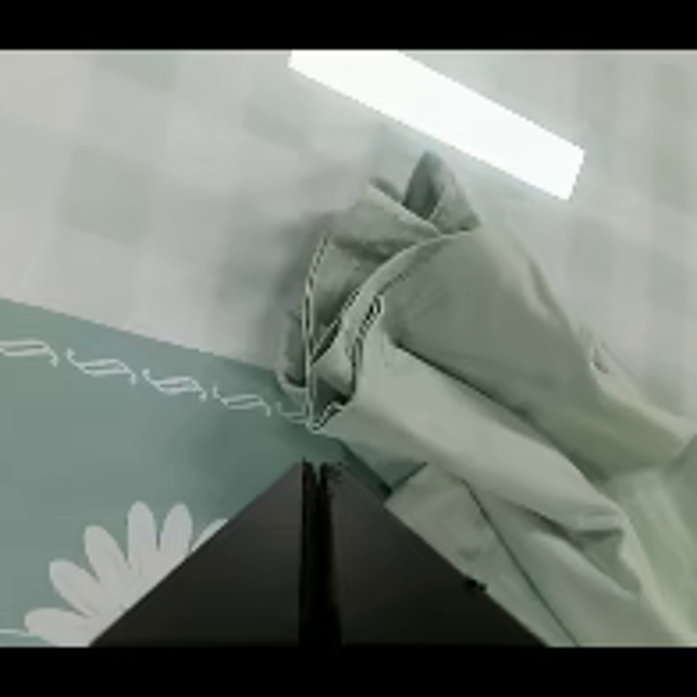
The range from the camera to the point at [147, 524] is 14 inches.
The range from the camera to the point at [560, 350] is 17 inches.
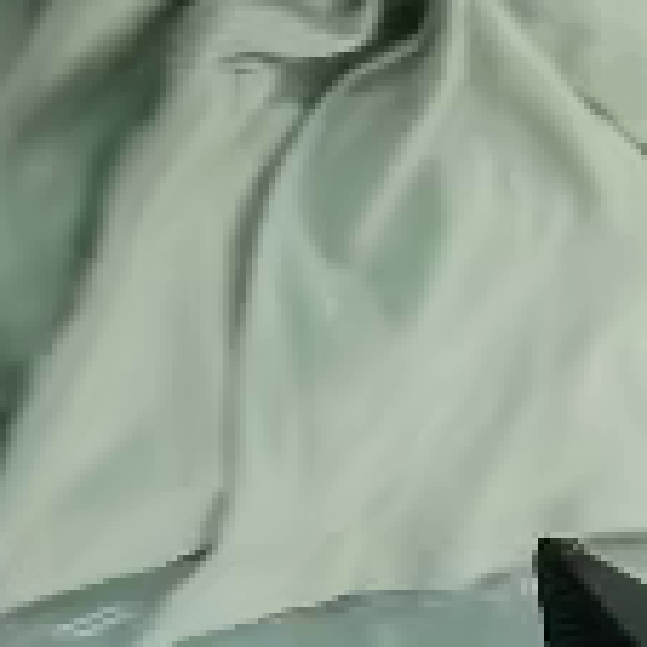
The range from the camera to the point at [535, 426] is 16 inches.
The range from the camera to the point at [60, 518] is 12 inches.
